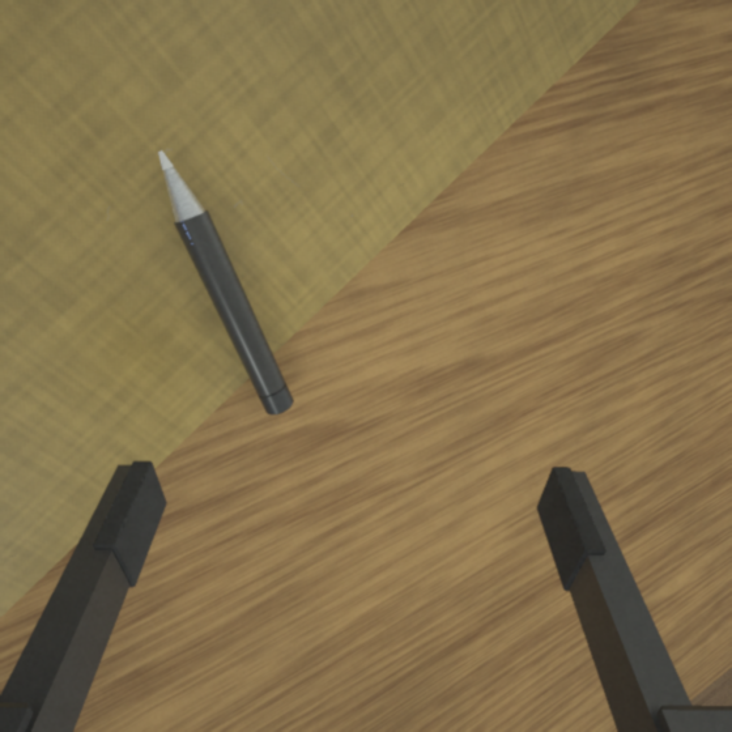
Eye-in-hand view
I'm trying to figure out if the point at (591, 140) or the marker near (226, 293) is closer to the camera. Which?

the marker near (226, 293)

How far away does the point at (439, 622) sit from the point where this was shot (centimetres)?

31.5 centimetres

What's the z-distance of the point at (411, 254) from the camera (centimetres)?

22.6 centimetres

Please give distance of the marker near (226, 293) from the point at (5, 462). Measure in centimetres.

10.3 centimetres

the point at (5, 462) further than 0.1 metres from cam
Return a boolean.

true

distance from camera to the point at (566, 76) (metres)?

0.231 metres

